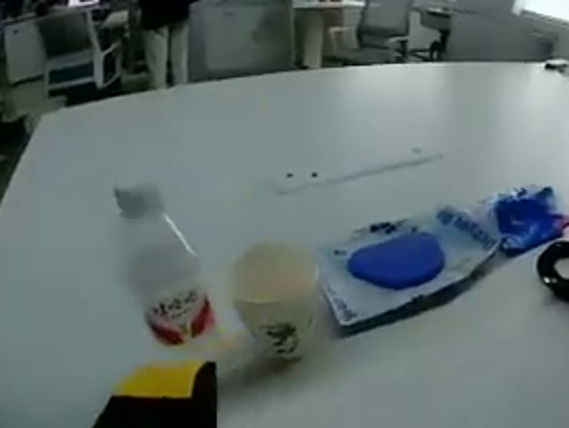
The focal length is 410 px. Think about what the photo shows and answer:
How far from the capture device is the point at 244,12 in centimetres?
156.9

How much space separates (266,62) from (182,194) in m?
1.264

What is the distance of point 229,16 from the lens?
1.559 metres

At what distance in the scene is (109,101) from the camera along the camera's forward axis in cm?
95.8

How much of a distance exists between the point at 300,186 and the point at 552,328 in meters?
0.369

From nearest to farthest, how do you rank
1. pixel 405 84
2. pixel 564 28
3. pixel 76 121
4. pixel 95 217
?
pixel 95 217
pixel 76 121
pixel 405 84
pixel 564 28

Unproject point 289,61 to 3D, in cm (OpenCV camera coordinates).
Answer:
(-0.4, -65.1, 168.6)

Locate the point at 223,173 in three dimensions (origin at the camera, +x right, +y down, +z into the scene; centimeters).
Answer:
(-9.4, -5.9, 61.1)

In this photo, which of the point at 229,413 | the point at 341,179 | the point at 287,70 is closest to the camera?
the point at 229,413

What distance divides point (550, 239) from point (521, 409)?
263mm

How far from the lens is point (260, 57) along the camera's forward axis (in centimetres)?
165.7

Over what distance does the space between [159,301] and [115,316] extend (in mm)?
165

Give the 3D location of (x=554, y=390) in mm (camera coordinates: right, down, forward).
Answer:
(211, 156, 263)

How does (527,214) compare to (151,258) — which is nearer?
(151,258)

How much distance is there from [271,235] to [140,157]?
1.060 feet

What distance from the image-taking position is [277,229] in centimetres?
48.8

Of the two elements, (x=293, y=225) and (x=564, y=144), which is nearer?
(x=293, y=225)

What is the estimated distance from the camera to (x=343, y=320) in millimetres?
348

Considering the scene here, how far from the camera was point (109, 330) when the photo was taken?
1.191ft

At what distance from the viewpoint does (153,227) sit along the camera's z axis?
0.236 meters

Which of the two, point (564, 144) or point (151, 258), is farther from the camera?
point (564, 144)

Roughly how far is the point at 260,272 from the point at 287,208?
0.216 meters

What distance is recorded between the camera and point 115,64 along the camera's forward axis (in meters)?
2.651
